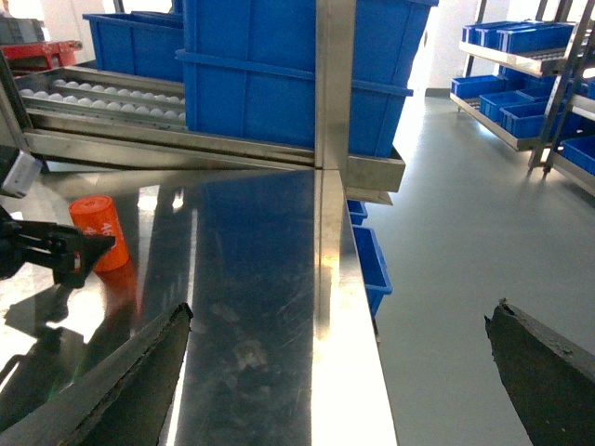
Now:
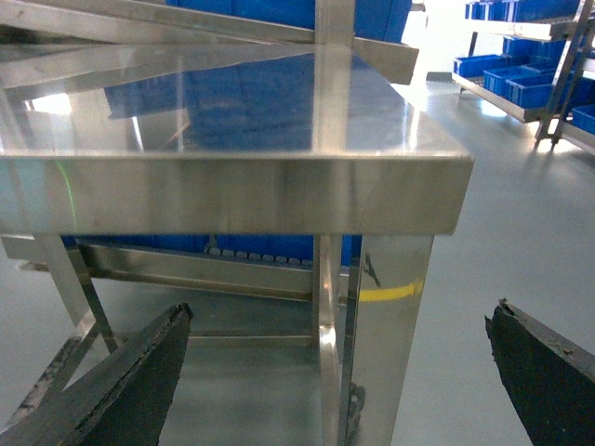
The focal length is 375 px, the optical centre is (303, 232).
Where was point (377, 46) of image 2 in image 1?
[368, 163]
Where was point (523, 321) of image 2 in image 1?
on the gripper
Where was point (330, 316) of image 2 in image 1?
hidden
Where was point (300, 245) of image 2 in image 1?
hidden
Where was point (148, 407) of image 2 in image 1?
on the gripper
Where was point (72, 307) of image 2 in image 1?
hidden
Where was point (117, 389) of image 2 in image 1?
on the gripper
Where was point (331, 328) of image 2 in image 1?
hidden
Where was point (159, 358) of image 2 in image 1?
on the gripper
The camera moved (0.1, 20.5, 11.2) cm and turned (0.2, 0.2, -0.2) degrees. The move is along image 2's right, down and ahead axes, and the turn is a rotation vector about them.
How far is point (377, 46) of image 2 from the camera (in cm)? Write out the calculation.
In image 1: (368, 163)
Lens distortion: small
Corrected for the turn = (368, 163) rotated by (-0.2, -0.2, 0.2) degrees = (367, 165)
Parallax in y = 165 - 46 = 119 px
Pixels from centre = 165 - 232 = -67 px
Depth = (focal length * move down - pixels from centre * move ahead) / parallax = (375 * 20.5 - (-67) * 11.2) / 119 = (7687.5 - (-750.4)) / 119 = 8437.9 / 119 = 70.9 cm
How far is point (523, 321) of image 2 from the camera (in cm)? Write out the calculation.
In image 1: it moves with the camera, so can't triangulate
Estimated depth: about 8.7 cm
